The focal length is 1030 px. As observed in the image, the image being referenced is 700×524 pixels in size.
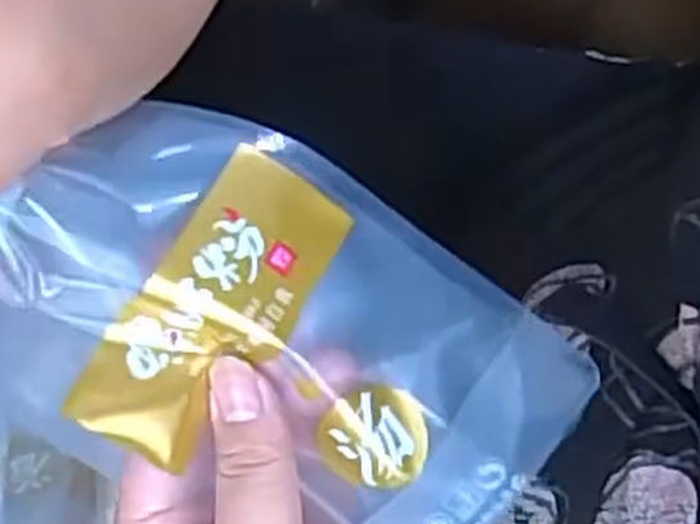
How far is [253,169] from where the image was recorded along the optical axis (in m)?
0.288

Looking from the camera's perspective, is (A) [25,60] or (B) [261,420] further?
(B) [261,420]

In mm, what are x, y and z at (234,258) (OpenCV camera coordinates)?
(-31, -1, 281)

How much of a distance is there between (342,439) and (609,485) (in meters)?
0.091

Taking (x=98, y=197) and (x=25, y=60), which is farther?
(x=98, y=197)

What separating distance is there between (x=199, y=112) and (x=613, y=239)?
15.8cm

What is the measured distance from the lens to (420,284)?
303 millimetres

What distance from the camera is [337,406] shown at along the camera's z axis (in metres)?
0.294

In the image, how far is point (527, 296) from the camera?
0.386m

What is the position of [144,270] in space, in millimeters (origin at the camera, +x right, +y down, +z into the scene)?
(-57, 2, 286)

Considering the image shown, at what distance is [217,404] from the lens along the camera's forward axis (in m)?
0.289

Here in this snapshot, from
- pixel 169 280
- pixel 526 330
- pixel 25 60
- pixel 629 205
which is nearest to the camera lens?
pixel 25 60

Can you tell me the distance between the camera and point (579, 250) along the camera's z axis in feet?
1.260

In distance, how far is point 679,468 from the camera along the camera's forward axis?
1.027 ft

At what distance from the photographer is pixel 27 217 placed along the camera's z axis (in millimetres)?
275

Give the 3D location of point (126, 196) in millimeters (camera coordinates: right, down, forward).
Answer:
(-62, -18, 284)

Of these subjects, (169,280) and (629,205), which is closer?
(169,280)

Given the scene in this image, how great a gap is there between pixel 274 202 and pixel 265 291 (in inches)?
0.98

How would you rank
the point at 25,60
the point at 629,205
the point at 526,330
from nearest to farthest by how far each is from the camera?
the point at 25,60 < the point at 526,330 < the point at 629,205

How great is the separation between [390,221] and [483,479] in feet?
0.278

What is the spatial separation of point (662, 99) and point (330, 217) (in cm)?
21.7

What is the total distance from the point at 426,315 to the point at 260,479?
6.8 cm

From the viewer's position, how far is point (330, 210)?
295 millimetres
